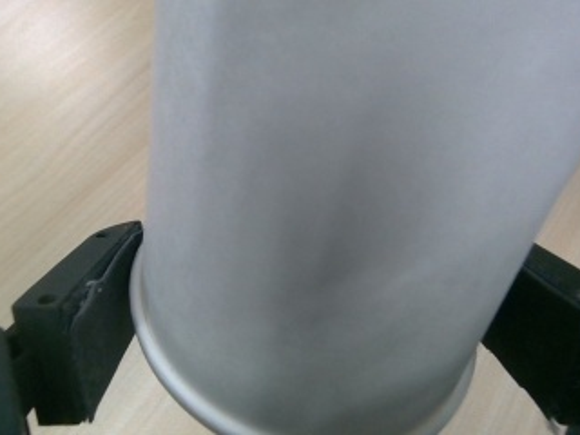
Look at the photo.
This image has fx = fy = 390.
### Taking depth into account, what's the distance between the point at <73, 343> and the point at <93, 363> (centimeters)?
I get 0.8 cm.

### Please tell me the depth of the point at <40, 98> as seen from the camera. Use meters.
Looks like 0.298 m.

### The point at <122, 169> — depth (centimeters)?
27.9 cm, roughly.

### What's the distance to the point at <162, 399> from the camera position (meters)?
Somewhere near 0.221 m.

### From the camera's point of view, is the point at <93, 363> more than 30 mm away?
Yes

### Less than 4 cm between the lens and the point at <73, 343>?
No

